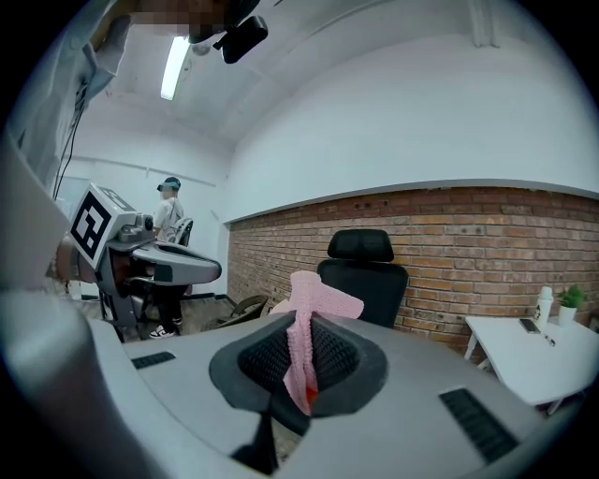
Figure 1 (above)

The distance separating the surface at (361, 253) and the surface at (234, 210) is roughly 2.00 m.
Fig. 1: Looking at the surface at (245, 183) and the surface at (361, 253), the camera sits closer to the surface at (361, 253).
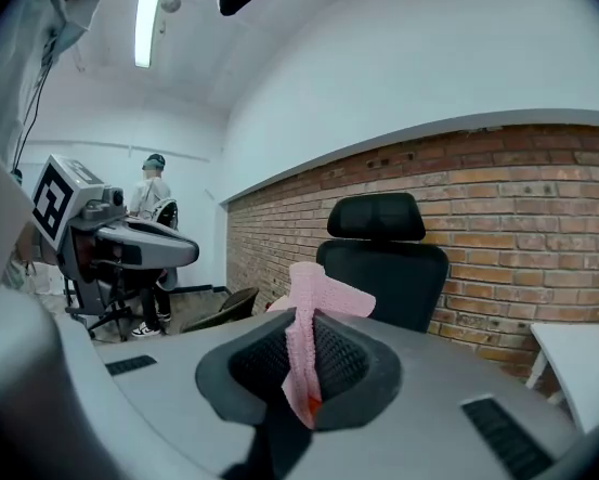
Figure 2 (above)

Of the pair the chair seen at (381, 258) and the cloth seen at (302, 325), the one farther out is the chair.
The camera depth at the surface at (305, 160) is 0.91 m.
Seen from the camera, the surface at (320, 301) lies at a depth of 0.11 m.
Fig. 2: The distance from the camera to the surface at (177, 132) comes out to 1.96 m.
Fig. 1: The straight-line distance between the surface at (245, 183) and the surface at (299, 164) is 1.08 m.
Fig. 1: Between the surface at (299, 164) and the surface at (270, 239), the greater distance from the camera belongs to the surface at (270, 239).
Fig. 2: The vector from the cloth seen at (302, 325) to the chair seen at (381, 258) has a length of 0.63 m.
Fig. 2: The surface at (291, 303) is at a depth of 0.11 m.
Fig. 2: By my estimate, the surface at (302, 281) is 0.11 m from the camera.
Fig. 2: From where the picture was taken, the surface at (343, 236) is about 0.70 m away.
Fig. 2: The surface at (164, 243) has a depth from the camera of 0.14 m.
